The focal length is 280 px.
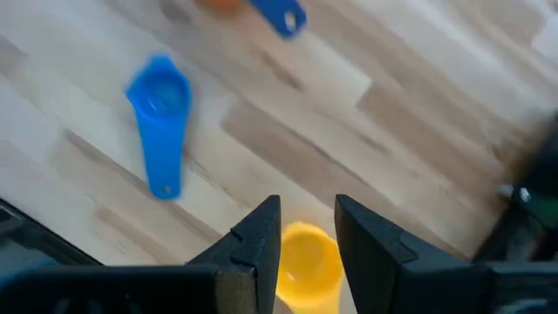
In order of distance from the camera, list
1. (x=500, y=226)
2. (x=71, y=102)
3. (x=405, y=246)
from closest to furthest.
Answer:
(x=405, y=246) → (x=71, y=102) → (x=500, y=226)

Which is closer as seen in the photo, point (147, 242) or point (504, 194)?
point (147, 242)

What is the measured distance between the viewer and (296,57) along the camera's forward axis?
0.950 ft

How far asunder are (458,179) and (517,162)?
7.1 cm

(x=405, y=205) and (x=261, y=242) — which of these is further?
(x=405, y=205)

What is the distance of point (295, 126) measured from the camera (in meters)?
0.294

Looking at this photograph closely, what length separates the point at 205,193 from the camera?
292 millimetres

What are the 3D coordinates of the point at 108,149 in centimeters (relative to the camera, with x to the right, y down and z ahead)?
(-17.7, -0.8, 28.3)

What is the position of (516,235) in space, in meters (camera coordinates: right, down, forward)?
(0.239, 0.081, 0.288)

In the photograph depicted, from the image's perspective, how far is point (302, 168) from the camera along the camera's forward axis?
29.7 cm

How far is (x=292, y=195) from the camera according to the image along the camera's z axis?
298 mm

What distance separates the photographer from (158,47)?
28.1 cm

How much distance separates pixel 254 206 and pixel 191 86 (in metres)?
0.138

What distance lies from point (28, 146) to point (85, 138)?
5.5 centimetres

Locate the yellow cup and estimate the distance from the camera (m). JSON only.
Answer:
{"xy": [307, 262], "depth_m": 0.291}

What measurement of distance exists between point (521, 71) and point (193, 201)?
1.243 feet

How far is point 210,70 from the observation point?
0.935 ft

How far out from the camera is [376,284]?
0.230 feet
